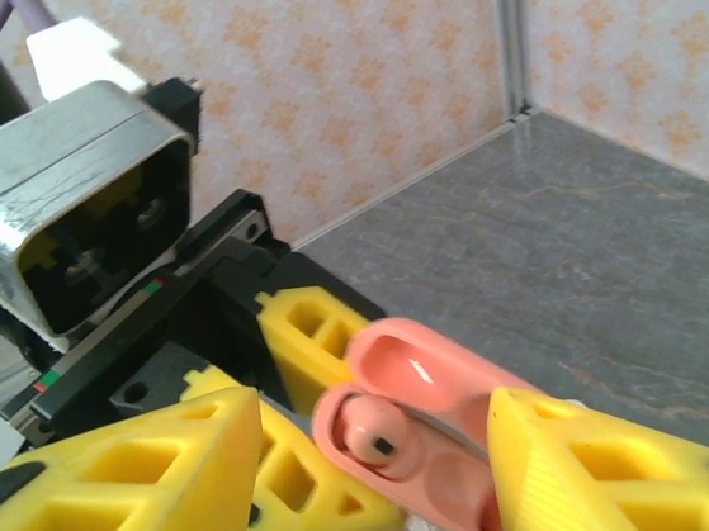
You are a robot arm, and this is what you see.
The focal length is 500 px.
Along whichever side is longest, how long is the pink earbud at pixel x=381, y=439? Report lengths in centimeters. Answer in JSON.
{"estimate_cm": 2.3}
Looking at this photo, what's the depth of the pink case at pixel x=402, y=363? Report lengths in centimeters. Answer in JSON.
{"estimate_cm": 12.9}
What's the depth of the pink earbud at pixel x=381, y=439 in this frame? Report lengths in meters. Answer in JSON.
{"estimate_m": 0.117}
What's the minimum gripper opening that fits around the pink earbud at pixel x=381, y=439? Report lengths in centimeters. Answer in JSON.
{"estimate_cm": 1.6}
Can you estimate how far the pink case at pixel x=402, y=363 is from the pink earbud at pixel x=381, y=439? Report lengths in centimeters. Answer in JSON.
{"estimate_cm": 2.0}
